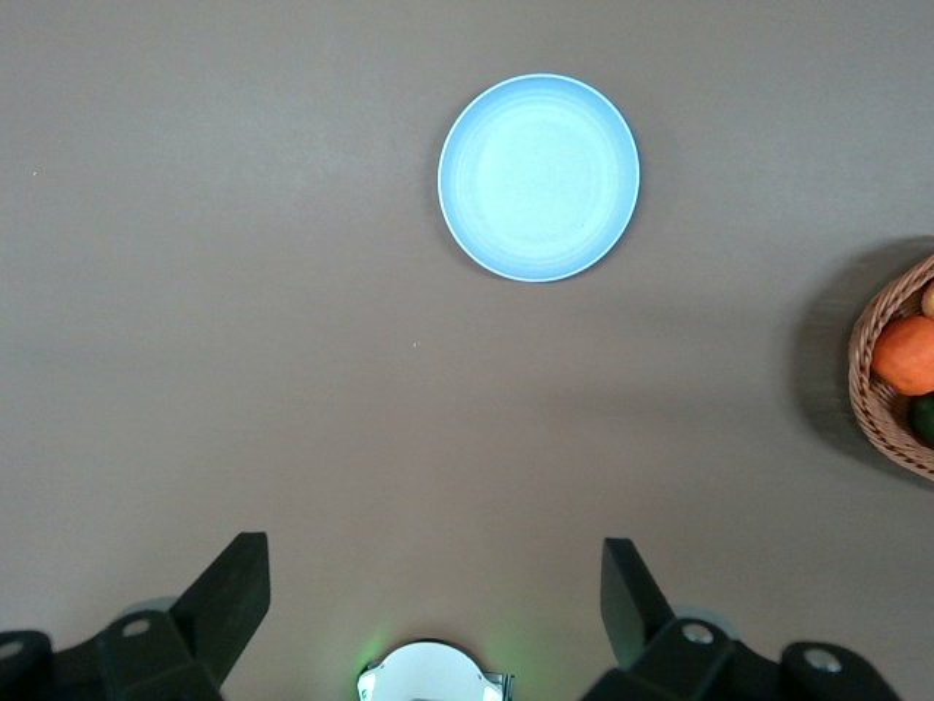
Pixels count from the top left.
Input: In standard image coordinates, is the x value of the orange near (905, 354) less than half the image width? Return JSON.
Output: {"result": "no"}
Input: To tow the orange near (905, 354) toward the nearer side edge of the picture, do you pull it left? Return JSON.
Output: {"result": "no"}
